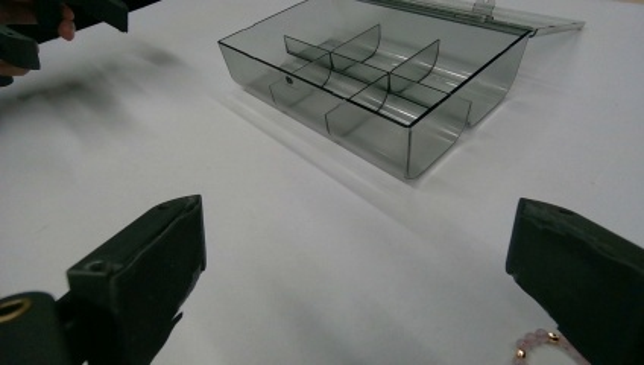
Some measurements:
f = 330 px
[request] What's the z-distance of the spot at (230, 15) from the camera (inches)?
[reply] Approximately 16.9 in.
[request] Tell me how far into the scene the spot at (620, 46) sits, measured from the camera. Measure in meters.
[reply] The spot at (620, 46) sits about 0.255 m away.
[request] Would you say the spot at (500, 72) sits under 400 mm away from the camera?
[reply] Yes.
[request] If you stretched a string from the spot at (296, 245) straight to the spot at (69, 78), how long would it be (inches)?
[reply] About 14.4 in apart.
